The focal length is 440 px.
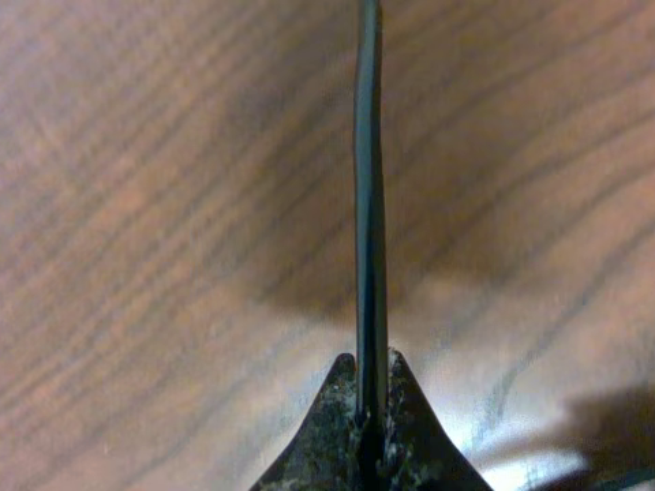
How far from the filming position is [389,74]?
0.119m

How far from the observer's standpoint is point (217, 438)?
0.136m

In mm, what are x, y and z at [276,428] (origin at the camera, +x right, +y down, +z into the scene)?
(-15, 54, 131)

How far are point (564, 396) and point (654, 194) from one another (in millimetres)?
57

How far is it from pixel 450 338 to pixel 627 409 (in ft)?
0.161

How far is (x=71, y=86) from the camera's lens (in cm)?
13.9

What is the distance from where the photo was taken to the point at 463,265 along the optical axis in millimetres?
117

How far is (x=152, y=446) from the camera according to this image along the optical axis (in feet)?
0.461

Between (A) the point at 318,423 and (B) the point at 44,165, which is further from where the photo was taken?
(B) the point at 44,165

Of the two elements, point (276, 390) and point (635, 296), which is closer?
point (635, 296)

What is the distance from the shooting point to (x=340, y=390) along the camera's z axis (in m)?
0.081

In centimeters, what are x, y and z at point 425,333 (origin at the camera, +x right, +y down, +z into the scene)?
(2.7, 2.4, 12.0)

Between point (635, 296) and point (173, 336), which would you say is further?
point (173, 336)

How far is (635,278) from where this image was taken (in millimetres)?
108

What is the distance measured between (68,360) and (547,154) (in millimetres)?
155

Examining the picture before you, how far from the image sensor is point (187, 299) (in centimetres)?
13.5

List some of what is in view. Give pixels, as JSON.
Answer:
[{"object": "black cable", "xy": [367, 177]}]

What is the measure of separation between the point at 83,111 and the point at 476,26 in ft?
0.384
